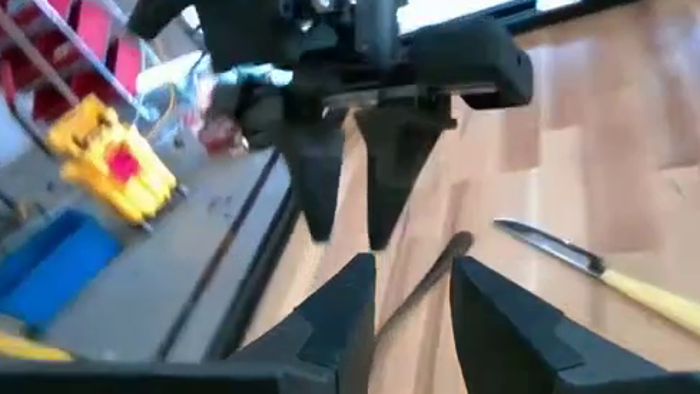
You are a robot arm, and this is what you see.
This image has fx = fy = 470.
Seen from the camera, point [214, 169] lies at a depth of 2.8m.
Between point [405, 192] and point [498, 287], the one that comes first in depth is point [498, 287].
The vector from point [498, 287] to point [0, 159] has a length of 4.3m.
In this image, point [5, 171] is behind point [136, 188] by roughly 1.0m.
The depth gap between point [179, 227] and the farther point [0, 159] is 1.0m.
